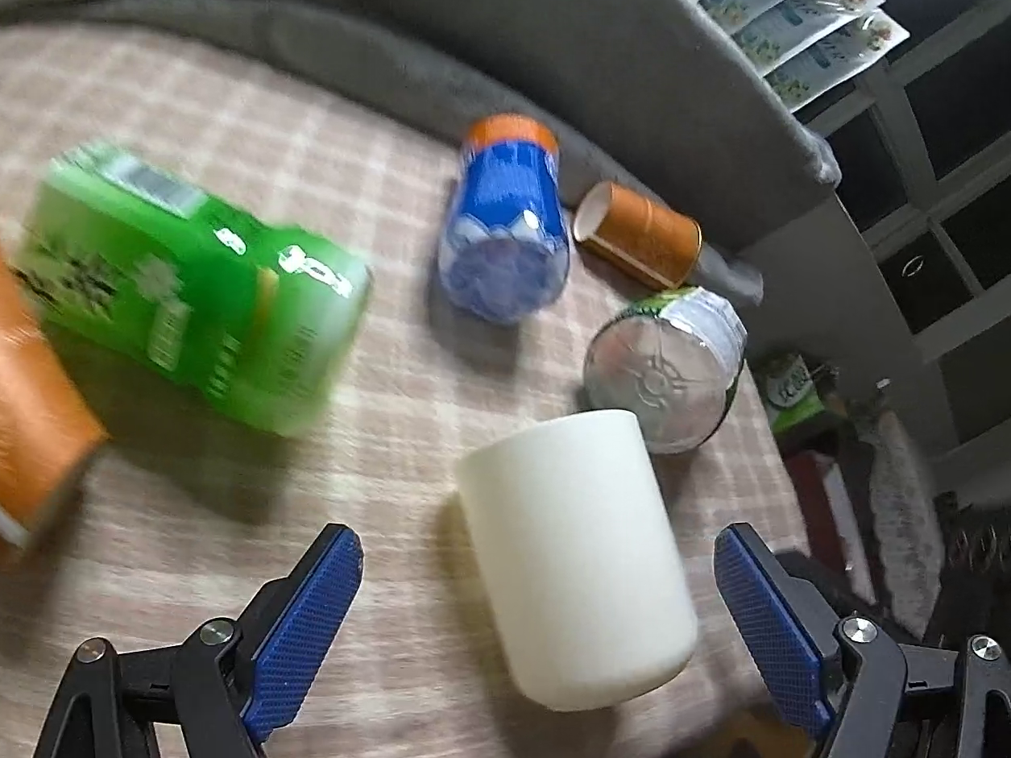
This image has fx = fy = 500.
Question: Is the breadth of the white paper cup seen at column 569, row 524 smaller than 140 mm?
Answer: Yes.

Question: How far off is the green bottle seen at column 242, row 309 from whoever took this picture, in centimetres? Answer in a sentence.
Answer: The depth of the green bottle seen at column 242, row 309 is 11.4 cm.

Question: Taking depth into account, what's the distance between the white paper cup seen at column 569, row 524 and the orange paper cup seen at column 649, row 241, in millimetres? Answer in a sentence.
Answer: In the real scene, the white paper cup seen at column 569, row 524 and the orange paper cup seen at column 649, row 241 are separated by 267 mm, point to point.

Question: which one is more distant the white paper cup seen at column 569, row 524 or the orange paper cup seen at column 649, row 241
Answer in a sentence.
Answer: Comparing the white paper cup seen at column 569, row 524 with the orange paper cup seen at column 649, row 241, the object at greater depth is the orange paper cup.

